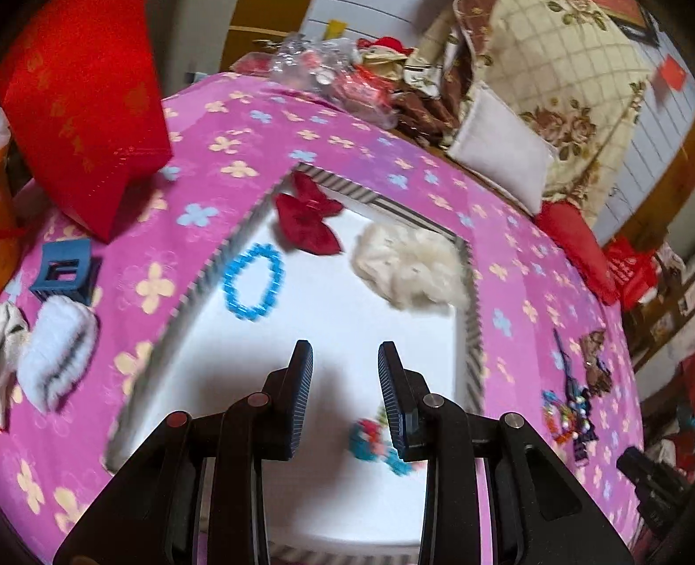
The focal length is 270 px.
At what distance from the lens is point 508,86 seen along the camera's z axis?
664mm

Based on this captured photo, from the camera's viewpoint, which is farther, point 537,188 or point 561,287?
point 537,188

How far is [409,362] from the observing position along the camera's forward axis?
221 mm

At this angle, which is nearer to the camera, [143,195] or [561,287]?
[143,195]

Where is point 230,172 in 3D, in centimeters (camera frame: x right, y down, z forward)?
(-14.1, -13.3, 28.8)

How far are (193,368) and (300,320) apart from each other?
0.090 m

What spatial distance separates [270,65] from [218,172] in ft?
1.539

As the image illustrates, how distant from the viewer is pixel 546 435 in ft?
0.729

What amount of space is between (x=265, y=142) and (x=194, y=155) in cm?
11.3

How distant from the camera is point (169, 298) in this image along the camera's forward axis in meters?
0.177

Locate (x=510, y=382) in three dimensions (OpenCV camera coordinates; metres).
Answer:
(0.184, 0.112, 0.252)

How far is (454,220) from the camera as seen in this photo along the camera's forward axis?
1.349ft

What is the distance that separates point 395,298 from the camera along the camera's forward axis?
0.803 feet

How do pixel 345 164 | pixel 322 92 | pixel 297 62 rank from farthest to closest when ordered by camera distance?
1. pixel 322 92
2. pixel 297 62
3. pixel 345 164

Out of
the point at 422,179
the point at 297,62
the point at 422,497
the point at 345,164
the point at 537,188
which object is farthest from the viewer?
the point at 537,188

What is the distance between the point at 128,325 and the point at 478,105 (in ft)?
3.509

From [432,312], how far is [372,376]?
0.101 metres

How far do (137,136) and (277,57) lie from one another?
56.4 cm

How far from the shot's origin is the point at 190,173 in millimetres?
265

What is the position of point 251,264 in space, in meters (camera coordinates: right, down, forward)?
(-0.081, -0.015, 0.220)

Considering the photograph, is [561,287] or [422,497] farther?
[561,287]

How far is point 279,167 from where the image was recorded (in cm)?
32.8

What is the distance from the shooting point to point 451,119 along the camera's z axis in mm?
688
